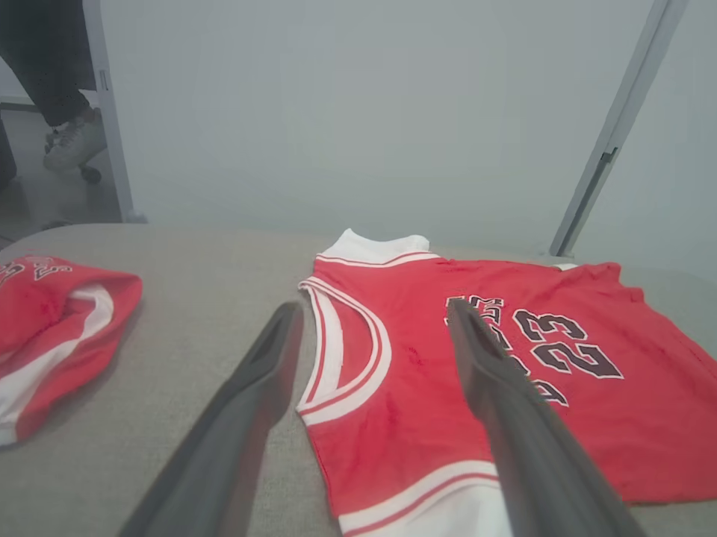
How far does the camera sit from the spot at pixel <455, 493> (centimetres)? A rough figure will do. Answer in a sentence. It's about 19cm away.
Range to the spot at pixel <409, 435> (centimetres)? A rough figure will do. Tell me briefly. 23cm.
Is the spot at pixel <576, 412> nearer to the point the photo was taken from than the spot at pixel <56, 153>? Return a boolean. True
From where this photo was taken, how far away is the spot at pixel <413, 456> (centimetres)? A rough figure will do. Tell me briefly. About 22cm.
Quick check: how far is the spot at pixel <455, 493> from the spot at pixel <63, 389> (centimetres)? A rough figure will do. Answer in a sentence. It comes to 24cm.
